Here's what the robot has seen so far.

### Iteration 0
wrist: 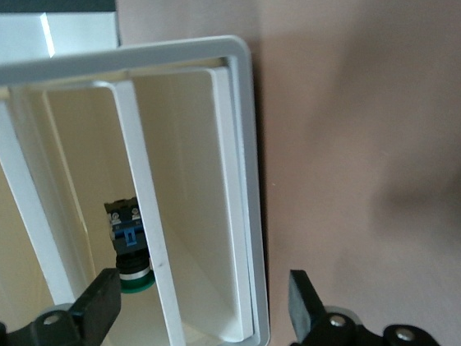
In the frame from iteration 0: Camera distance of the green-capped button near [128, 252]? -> That's 25.3 centimetres.
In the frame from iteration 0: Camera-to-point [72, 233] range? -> Its depth is about 22.6 centimetres.

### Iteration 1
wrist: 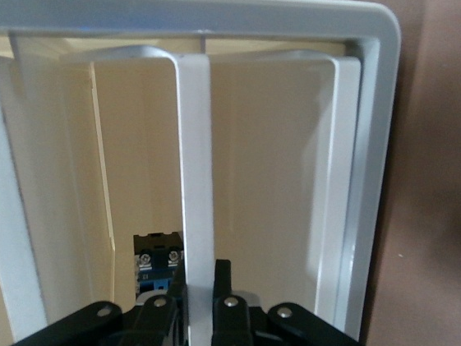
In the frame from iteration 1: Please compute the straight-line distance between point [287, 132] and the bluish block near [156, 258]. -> It comes to 10.6 centimetres.
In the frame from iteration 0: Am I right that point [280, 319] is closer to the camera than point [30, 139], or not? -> No
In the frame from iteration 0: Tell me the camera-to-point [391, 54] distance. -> That's 13.5 centimetres.
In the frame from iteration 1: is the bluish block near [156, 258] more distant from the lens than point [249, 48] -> Yes
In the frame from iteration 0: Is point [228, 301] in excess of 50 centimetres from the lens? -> No
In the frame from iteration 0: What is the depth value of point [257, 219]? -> The camera is 25.6 centimetres from point [257, 219].
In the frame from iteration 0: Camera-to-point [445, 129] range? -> Approximately 12.3 centimetres.
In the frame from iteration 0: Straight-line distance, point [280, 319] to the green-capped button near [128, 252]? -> It comes to 14.3 centimetres.
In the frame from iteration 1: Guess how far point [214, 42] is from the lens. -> I'd estimate 11.6 centimetres.
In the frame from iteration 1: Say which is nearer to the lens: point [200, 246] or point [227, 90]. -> It's point [200, 246].
